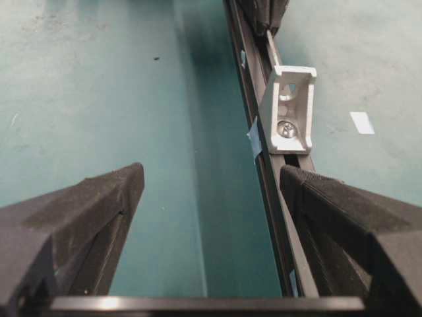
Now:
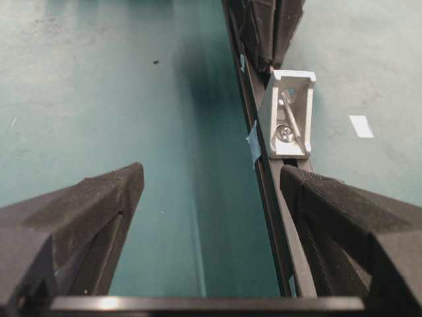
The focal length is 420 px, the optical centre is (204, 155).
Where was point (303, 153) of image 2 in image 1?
[304, 148]
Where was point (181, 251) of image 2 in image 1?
[182, 246]
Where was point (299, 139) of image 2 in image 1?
[300, 134]
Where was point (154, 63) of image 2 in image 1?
[155, 59]
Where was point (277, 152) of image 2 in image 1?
[278, 148]
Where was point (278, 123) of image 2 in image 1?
[279, 119]
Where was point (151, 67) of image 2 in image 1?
[152, 64]
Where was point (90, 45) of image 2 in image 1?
[90, 42]
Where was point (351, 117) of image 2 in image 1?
[351, 113]
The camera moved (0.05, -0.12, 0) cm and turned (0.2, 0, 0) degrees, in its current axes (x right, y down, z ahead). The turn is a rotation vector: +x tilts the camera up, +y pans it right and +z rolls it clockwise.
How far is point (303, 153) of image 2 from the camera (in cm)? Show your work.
Same point in image 1: (304, 148)
Lens distortion: small
Corrected for the turn = (304, 148) rotated by (-0.2, 0, 0) degrees = (304, 149)
Shift in y = 149 - 153 = -4 px, too small to triangulate
Depth ~ 18.6 cm
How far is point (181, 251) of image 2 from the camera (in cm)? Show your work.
Same point in image 1: (182, 246)
Lens distortion: small
Corrected for the turn = (182, 246) rotated by (-0.2, 0, 0) degrees = (182, 248)
Shift in y = 248 - 251 = -3 px, too small to triangulate
Depth ~ 19.3 cm
